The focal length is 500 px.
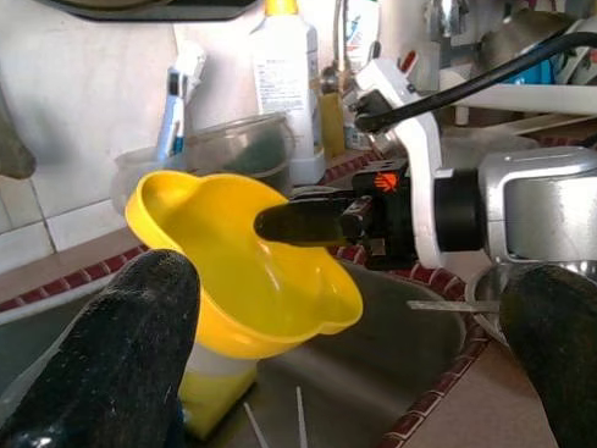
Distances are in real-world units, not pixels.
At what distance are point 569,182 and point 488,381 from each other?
0.403 feet

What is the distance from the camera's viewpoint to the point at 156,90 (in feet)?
1.85

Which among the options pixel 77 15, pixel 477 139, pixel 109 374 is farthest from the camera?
pixel 477 139

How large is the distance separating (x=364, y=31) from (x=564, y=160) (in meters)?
0.55

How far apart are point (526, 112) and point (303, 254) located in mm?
674

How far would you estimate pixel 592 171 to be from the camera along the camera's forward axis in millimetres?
231

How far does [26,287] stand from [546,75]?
2.780ft

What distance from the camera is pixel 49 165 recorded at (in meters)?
0.49

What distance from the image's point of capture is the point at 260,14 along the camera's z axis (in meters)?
0.64

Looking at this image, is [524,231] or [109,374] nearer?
[109,374]

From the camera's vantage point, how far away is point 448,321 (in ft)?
1.25

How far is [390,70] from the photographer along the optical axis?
0.26m

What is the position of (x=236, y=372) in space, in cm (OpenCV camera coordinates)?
(-6.5, 15.5, 50.8)

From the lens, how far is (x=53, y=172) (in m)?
0.50

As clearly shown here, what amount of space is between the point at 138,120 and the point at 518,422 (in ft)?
1.56

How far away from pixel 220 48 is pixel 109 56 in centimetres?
14.5

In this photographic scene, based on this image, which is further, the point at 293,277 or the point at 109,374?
the point at 293,277

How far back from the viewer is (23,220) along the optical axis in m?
0.49

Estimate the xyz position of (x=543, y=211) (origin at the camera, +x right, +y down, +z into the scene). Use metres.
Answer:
(0.122, -0.006, 0.240)

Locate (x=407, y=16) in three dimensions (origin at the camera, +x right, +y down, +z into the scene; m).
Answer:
(0.195, -0.372, 0.885)

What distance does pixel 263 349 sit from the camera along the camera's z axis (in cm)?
25.0

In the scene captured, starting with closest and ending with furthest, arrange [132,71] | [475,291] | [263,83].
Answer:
[475,291] < [132,71] < [263,83]

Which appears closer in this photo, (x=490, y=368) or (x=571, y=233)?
(x=571, y=233)
